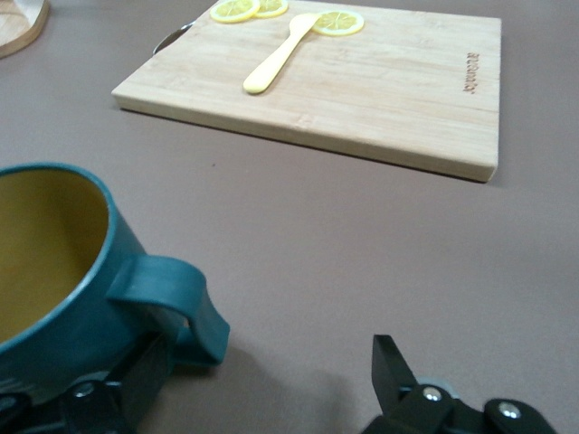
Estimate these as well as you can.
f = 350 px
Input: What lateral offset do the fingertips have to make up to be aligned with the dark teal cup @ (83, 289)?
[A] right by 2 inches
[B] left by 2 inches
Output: [B]
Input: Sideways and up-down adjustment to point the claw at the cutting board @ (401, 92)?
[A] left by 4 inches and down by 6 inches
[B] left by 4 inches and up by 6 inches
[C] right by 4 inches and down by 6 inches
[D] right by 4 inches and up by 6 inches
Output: [D]
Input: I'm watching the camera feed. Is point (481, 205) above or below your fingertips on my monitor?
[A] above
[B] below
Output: [A]
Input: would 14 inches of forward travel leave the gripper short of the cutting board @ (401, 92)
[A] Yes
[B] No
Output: [B]
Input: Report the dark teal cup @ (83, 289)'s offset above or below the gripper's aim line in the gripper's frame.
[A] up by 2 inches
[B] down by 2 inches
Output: [A]
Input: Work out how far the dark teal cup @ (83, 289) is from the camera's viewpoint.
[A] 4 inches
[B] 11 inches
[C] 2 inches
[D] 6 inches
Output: [A]
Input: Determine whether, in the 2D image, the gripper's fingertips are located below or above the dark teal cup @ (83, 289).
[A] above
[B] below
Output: [B]
